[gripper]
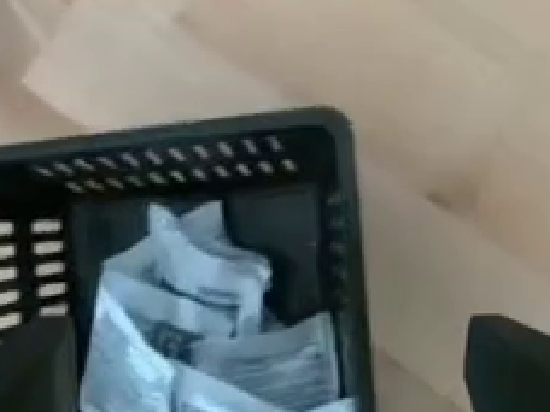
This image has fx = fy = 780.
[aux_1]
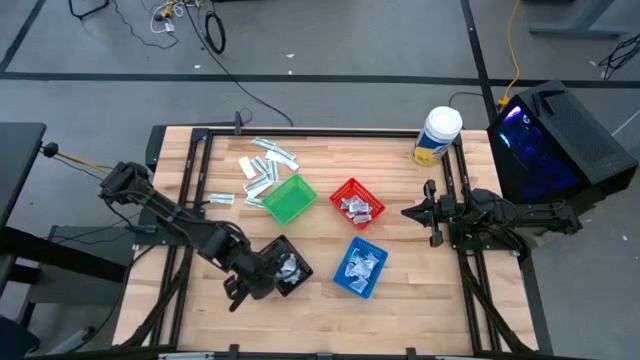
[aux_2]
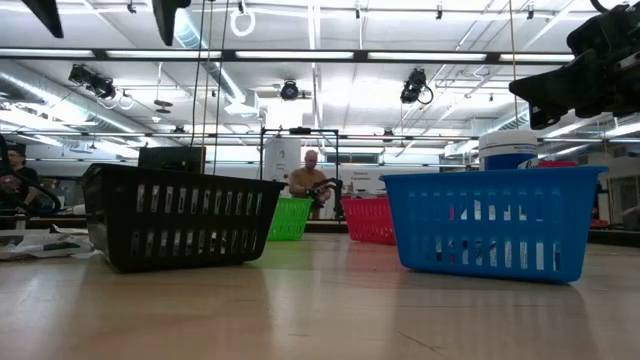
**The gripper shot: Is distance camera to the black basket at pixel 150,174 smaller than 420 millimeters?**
Yes.

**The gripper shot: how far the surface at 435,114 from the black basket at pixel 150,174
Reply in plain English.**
91 millimeters or so.

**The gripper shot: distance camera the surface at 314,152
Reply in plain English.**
217 millimeters.

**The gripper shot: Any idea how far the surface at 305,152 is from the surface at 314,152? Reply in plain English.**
Just about 3 millimeters.

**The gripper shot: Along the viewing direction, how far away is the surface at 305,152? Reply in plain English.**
That's 219 millimeters.

